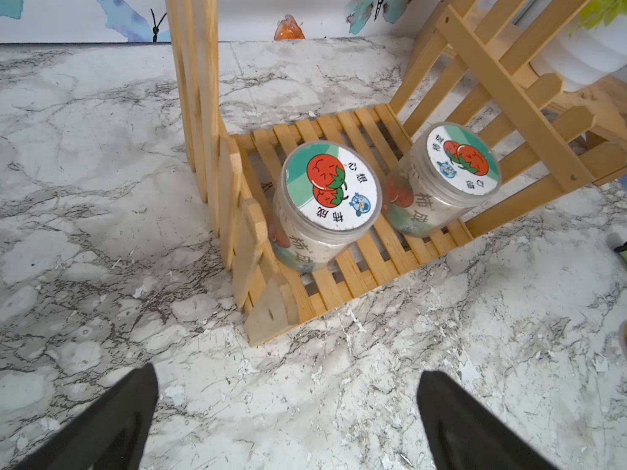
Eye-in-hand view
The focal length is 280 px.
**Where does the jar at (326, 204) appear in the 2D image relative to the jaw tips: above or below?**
above

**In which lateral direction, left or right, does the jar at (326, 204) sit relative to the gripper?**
right

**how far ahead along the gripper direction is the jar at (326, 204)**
0.131 meters

